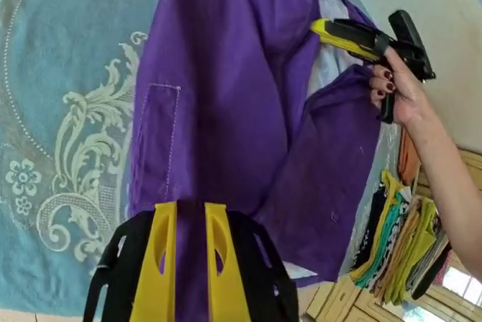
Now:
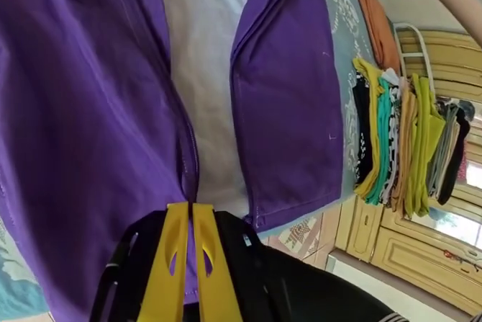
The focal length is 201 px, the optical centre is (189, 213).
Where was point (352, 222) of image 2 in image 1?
[328, 297]
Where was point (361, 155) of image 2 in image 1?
[362, 247]
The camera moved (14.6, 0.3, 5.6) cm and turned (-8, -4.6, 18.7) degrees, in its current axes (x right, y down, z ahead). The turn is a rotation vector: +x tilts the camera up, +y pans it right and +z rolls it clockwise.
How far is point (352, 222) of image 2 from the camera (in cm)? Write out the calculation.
Same point in image 1: (328, 297)
Lens distortion: too large to triangulate
Depth by eye ≈ 147.3 cm
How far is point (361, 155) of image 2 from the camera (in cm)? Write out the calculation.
Same point in image 1: (362, 247)
Lens distortion: too large to triangulate
Depth by eye ≈ 43.0 cm
